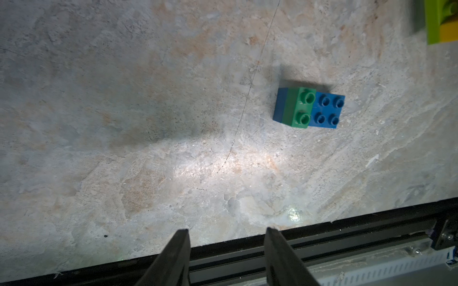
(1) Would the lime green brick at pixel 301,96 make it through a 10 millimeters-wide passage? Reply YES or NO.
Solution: NO
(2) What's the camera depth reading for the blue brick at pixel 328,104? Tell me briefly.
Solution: The depth is 154 millimeters.
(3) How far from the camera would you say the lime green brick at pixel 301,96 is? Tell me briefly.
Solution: I'd say 134 millimeters.
